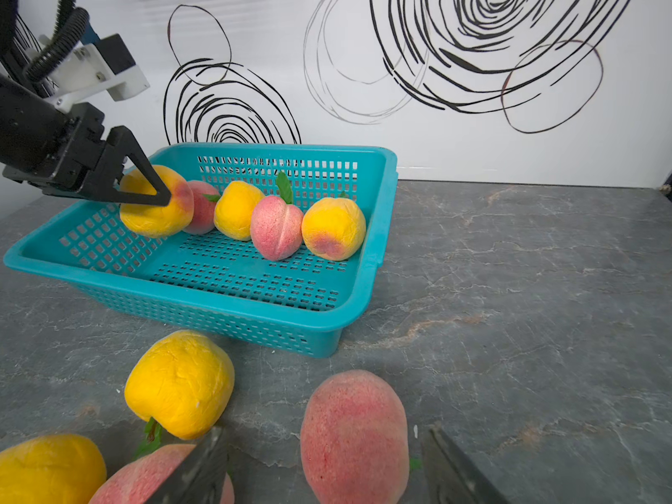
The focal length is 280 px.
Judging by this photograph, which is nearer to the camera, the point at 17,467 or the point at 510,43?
the point at 17,467

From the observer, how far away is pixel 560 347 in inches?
10.68

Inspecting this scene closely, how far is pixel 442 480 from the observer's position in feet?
0.263

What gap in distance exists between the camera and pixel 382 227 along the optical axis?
0.244 m

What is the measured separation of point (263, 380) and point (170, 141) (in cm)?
58.8

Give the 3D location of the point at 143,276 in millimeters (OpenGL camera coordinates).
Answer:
(-262, -31, -372)

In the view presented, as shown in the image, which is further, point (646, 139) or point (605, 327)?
point (646, 139)

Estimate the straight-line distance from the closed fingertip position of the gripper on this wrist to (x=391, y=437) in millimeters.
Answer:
99

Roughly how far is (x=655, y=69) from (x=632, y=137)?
8.4 cm

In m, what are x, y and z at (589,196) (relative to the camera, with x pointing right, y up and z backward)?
(0.378, 0.077, -0.436)

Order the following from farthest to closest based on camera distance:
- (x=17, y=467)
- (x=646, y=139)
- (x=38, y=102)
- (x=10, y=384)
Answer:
(x=646, y=139)
(x=10, y=384)
(x=38, y=102)
(x=17, y=467)

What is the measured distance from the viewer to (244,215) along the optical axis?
36.8 centimetres

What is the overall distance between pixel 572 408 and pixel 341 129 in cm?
48.1

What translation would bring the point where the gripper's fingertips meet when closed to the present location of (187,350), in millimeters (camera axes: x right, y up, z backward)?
(-118, -21, -121)

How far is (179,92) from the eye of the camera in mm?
556

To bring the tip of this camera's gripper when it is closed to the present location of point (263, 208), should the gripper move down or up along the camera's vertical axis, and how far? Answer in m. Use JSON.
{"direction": "up", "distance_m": 0.100}

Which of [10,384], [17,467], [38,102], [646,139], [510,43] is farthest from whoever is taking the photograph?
[646,139]

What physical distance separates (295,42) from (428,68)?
221 mm

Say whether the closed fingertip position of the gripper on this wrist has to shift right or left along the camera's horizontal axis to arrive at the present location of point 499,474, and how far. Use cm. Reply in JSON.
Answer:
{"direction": "right", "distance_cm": 11.4}

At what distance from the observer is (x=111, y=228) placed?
0.341m

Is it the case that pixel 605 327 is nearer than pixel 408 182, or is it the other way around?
pixel 605 327

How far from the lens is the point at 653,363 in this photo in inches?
10.05

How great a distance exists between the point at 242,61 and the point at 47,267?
1.418 ft

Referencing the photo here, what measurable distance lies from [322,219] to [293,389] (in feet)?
0.553

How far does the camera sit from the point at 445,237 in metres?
0.393

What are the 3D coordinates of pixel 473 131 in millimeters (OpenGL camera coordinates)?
(230, 190, -483)

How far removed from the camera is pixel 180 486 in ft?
0.209
